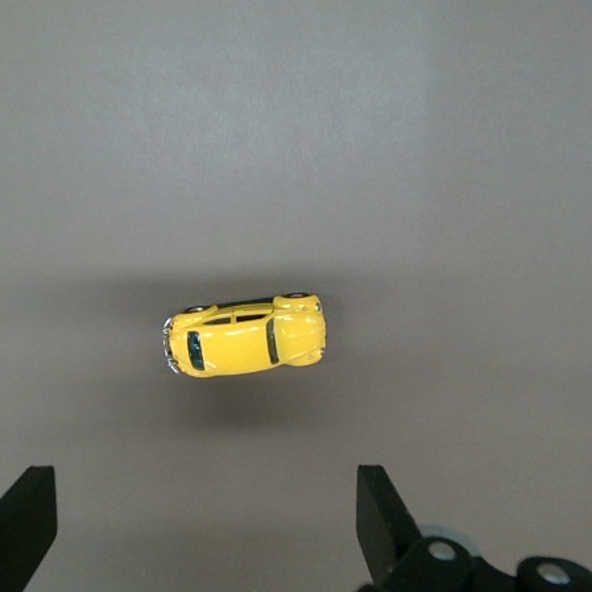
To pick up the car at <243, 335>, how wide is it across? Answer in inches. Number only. 1.8
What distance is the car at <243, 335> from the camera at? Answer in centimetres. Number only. 32.5
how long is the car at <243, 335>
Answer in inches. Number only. 4.3
